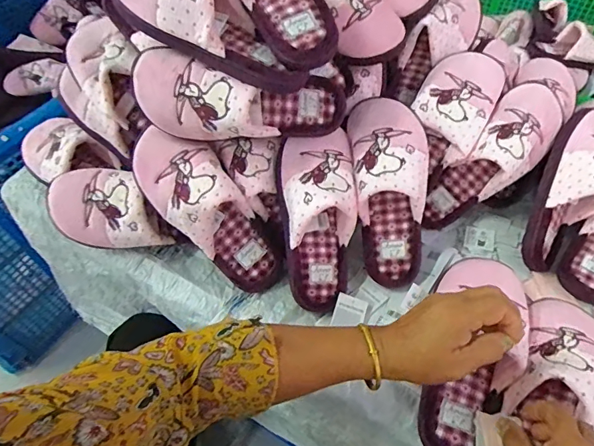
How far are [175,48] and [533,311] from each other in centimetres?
51.6

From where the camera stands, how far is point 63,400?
28.8 centimetres

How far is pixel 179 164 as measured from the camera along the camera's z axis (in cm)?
52.0

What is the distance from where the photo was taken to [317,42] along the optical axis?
1.524 feet

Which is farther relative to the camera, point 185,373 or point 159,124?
point 159,124

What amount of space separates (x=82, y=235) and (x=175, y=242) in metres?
0.12

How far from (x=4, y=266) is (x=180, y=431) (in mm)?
681

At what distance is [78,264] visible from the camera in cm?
67.7

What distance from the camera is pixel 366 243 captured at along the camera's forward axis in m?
0.58

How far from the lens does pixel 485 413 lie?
458 millimetres

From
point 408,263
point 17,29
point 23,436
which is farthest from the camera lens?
point 17,29

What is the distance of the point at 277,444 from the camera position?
3.051 ft

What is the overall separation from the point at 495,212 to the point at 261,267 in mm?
370

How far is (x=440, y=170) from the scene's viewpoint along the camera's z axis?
603 mm

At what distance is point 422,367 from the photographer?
15.06 inches

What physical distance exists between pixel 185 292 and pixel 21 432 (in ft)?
1.08

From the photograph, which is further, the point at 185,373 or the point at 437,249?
the point at 437,249

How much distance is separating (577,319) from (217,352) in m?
0.41

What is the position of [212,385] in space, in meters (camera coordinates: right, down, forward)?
(-0.072, 0.140, 0.380)

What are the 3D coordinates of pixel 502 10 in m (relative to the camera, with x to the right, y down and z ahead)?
(0.620, -0.638, 1.303)

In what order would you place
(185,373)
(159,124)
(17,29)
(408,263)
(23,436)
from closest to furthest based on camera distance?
1. (23,436)
2. (185,373)
3. (159,124)
4. (408,263)
5. (17,29)

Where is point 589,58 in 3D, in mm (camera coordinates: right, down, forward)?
(708, -398, 1039)

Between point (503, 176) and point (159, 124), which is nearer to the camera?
point (159, 124)
